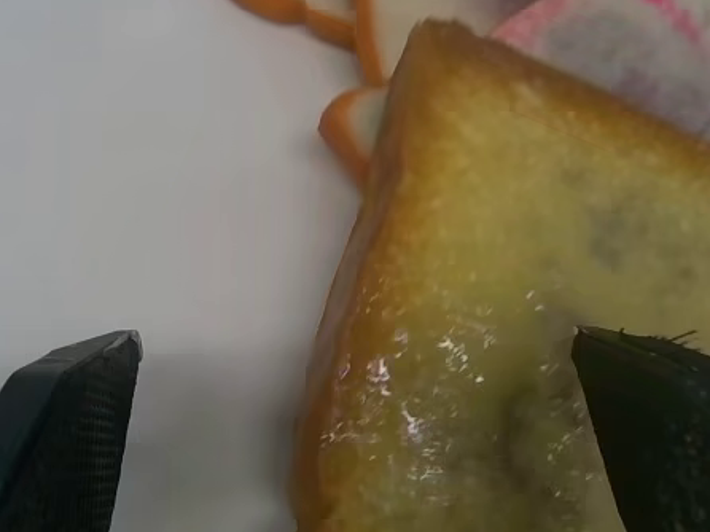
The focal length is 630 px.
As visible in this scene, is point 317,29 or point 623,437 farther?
point 317,29

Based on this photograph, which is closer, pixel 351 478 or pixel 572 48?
pixel 351 478

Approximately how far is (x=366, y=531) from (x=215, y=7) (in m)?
0.140

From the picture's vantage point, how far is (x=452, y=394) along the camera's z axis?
10.4cm

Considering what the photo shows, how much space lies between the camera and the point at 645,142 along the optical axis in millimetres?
131

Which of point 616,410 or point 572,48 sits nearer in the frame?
point 616,410

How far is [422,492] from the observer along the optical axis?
98 millimetres

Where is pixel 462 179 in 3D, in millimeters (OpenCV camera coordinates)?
(19, -15, 114)

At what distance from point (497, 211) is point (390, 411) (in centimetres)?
4.1

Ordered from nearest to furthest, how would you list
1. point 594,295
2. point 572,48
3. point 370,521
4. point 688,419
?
point 688,419
point 370,521
point 594,295
point 572,48

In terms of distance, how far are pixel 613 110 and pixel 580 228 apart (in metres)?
0.028

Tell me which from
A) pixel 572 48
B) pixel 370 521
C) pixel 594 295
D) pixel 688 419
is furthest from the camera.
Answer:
pixel 572 48

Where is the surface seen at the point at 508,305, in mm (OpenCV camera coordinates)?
(26, 7, 111)

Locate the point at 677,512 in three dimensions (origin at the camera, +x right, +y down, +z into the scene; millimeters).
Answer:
(38, 29, 76)

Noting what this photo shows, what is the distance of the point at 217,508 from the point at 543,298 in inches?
2.73

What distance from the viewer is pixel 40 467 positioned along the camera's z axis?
63 millimetres

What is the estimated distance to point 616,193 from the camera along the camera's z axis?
0.413ft

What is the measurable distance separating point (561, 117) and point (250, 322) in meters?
0.073

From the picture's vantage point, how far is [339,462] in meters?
0.096

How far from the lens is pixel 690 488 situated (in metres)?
0.074

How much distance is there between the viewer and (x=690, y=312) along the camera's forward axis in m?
0.126

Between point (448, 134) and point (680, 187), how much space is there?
0.052 meters

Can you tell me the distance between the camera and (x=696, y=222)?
131mm
